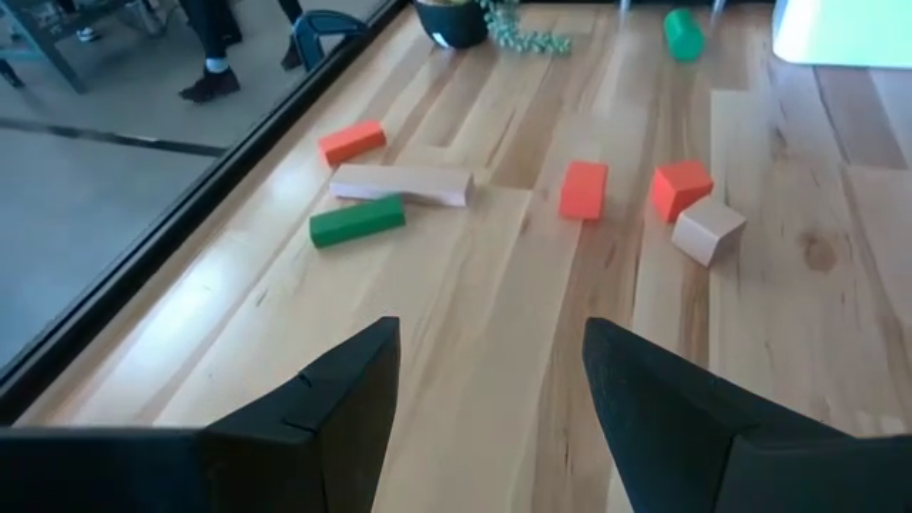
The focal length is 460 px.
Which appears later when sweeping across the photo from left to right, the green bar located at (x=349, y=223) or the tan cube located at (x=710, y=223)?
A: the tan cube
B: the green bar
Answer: A
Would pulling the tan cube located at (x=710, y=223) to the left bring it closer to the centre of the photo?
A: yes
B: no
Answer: A
